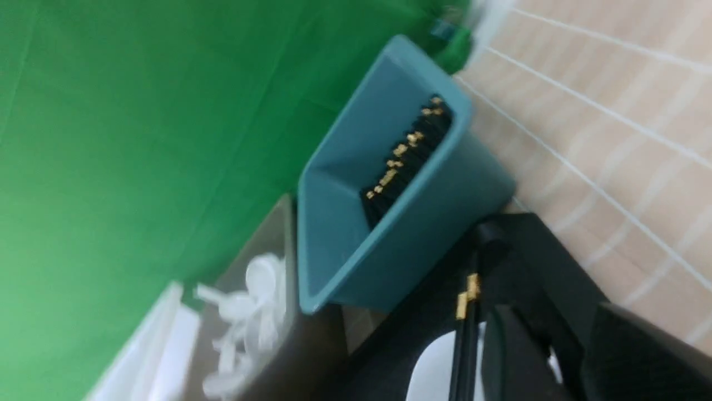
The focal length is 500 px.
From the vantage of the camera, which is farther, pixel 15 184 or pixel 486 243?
pixel 15 184

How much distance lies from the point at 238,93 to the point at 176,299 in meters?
0.29

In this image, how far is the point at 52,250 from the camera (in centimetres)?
71.5

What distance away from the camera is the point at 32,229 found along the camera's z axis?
0.69 metres

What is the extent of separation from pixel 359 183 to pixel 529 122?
0.27 metres

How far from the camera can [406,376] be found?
422 mm

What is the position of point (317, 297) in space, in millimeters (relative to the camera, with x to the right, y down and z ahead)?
(-42, 75, 430)

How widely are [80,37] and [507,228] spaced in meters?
0.51

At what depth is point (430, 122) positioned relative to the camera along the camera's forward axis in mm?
592

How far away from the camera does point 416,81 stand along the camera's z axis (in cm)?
61.2

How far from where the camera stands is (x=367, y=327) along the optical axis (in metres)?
0.52

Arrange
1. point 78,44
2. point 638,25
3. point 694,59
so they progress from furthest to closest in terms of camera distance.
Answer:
point 78,44 → point 638,25 → point 694,59

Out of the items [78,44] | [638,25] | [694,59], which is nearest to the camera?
[694,59]

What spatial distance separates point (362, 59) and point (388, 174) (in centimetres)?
14.7

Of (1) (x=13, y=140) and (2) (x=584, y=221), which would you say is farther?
(1) (x=13, y=140)

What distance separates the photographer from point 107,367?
0.85 meters

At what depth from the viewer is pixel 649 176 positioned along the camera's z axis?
32.9 cm

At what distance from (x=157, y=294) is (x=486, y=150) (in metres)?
0.60

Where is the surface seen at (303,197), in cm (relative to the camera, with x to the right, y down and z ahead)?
(-7.3, -1.4, 58.7)

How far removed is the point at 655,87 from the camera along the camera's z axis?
362 millimetres

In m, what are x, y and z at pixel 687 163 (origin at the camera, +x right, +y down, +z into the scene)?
(0.196, -0.028, 0.310)

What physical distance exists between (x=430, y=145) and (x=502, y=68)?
11.5 centimetres

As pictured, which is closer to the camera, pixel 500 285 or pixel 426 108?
pixel 500 285
